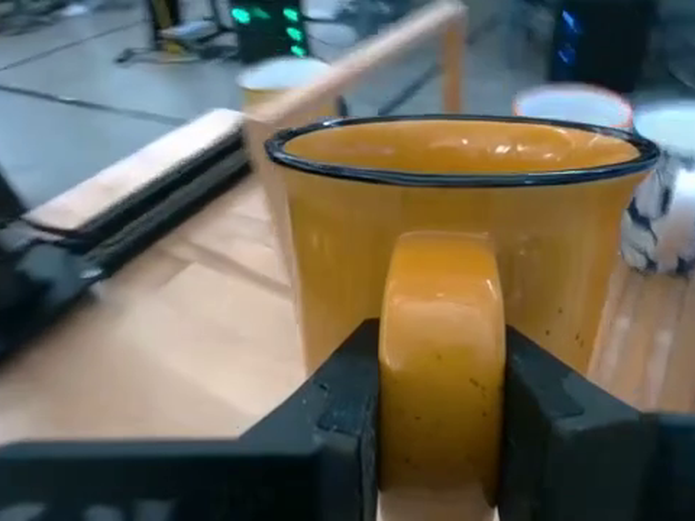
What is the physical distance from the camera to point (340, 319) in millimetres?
127

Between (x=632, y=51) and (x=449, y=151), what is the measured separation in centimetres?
251.7

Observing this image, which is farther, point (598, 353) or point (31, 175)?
point (31, 175)

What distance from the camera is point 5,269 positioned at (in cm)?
38.4

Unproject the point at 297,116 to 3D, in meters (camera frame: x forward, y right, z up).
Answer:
(0.288, -0.030, 0.087)

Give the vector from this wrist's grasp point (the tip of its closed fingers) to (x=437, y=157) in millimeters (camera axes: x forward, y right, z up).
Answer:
(74, 18, 59)

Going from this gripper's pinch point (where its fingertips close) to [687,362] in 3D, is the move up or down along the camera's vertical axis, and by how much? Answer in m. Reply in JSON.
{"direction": "down", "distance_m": 0.050}

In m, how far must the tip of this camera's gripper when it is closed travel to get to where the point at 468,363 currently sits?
0.033

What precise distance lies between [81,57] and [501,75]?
10.821ft

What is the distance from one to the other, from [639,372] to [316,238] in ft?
0.920

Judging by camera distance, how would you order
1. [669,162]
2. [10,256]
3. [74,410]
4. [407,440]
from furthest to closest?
[10,256], [74,410], [669,162], [407,440]

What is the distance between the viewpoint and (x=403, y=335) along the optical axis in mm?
78

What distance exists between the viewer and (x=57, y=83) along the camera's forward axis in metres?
3.420

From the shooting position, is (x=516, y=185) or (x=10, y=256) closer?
(x=516, y=185)

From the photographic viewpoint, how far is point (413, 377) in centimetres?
7.6

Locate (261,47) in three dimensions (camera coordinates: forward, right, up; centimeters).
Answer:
(333.3, -59.6, 149.4)

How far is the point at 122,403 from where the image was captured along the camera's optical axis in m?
0.343

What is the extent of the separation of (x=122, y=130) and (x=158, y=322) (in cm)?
265.5

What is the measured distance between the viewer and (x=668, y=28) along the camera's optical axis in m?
2.548

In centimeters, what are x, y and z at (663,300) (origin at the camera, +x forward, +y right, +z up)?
(34.1, 24.1, -3.0)

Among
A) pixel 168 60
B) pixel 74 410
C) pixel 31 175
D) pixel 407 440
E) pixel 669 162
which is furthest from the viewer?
pixel 168 60

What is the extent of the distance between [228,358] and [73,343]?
137mm

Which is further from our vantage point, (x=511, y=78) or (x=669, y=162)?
(x=511, y=78)

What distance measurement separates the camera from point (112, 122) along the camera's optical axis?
2827mm

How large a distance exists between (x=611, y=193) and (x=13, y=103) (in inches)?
158.68

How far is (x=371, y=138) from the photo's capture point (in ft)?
0.604

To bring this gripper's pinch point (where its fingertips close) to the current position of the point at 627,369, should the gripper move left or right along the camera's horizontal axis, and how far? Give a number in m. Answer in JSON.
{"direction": "right", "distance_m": 0.170}
